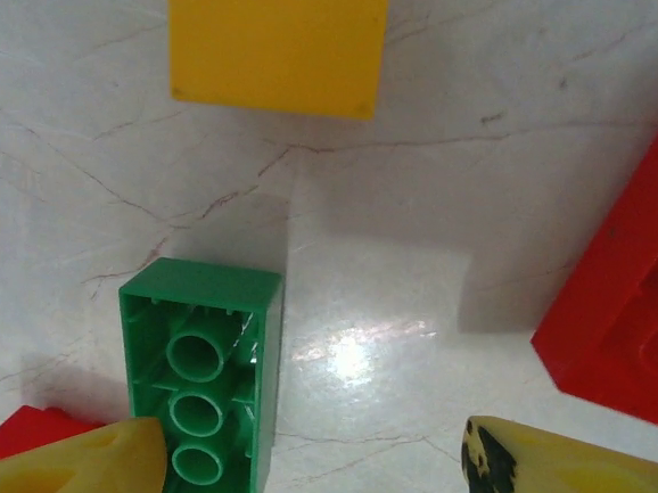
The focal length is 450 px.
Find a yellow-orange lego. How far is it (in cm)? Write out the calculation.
Location: (294, 54)
Opposite edges: (170, 57), (380, 57)
Span in the image = 380 - 170 = 210 px
True span ~ 3.1 cm
Distance from the camera = focal length * true span / span in the image = 450 * 3.1 / 210 = 6.6 cm
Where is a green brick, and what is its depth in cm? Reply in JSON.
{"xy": [200, 323], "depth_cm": 9.8}
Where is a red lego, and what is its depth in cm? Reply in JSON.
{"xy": [602, 341], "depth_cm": 8.4}
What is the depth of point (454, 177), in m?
0.097
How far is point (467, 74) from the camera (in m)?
0.090
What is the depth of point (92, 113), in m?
0.104
